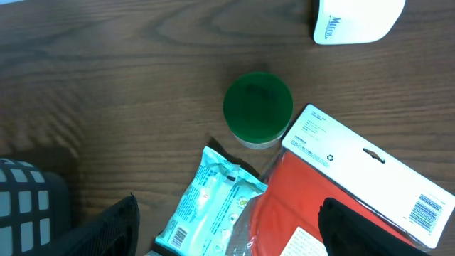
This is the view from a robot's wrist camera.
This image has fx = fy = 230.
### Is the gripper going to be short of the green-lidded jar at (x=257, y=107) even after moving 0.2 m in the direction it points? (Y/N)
N

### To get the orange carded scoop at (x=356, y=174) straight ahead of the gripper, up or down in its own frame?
It's down.

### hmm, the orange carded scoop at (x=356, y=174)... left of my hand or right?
Looks like right.

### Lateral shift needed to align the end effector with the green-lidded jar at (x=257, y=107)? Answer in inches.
For the green-lidded jar at (x=257, y=107): 1.0 in right.

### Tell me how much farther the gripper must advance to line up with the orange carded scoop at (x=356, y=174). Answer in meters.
About 0.140 m along the axis.

